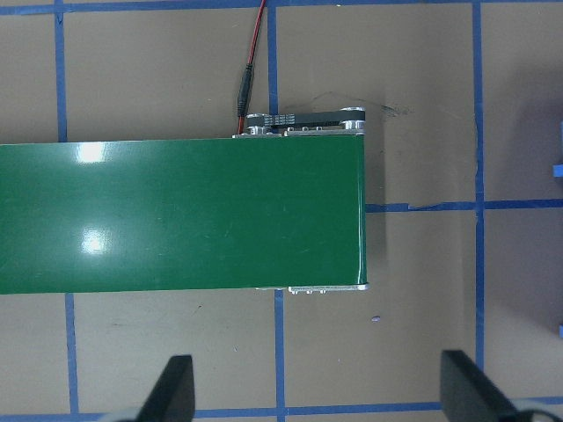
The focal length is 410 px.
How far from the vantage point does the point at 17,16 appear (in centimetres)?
46.1

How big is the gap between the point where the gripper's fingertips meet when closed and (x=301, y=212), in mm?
255

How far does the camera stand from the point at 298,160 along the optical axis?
0.406 metres

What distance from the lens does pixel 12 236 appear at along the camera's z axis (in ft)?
1.323

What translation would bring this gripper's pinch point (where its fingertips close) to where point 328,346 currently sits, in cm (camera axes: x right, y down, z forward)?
(3.9, 10.4, 32.2)

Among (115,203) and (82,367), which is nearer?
(115,203)

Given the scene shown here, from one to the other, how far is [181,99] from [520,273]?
447 millimetres

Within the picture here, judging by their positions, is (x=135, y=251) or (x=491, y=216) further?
(x=491, y=216)

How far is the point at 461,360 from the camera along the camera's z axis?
135 millimetres

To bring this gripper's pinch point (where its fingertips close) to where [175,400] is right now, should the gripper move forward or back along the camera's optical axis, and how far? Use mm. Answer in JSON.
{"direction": "back", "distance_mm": 39}

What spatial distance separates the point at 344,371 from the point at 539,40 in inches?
17.75

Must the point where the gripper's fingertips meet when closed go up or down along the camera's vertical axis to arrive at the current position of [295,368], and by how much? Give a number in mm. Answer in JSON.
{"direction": "down", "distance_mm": 131}

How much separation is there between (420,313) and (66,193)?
410mm

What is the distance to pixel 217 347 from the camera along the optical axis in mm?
480

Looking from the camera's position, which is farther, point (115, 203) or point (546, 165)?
point (546, 165)

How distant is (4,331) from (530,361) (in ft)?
2.058

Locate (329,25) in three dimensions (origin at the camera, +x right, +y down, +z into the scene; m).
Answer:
(0.049, -0.210, 0.466)

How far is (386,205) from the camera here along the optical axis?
18.75 inches

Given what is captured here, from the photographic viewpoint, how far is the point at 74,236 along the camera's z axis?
0.405 metres

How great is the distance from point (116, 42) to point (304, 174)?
0.884ft

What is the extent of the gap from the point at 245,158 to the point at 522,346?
39.8cm

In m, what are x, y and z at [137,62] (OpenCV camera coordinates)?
(-0.171, -0.167, 0.465)

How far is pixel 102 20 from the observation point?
1.517 feet

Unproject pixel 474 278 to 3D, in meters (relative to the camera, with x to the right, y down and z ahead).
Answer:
(0.223, 0.083, 0.482)

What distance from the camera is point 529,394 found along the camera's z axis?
0.488 metres
